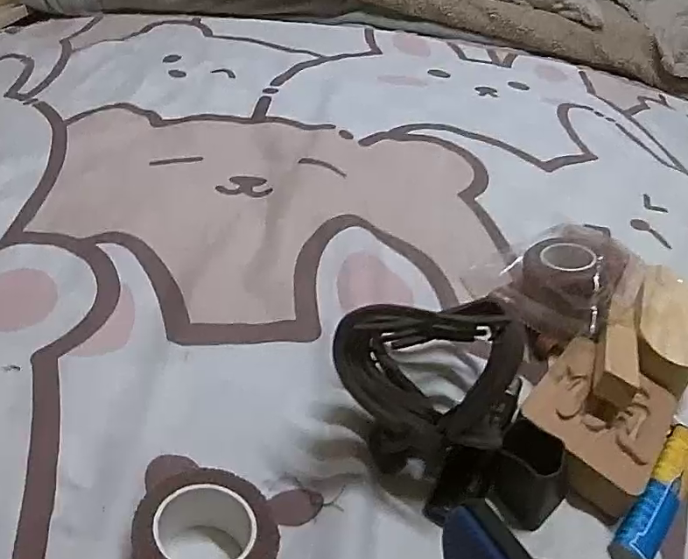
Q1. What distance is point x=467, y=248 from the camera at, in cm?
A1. 30.4 centimetres

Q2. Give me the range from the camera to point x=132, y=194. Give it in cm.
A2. 30.5 centimetres

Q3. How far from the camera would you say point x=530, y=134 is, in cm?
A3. 43.6 centimetres

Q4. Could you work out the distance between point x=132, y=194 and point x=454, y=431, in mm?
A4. 236 millimetres

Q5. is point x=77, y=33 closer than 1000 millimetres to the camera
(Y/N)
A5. Y

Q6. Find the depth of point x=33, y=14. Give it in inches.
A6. 24.7 inches

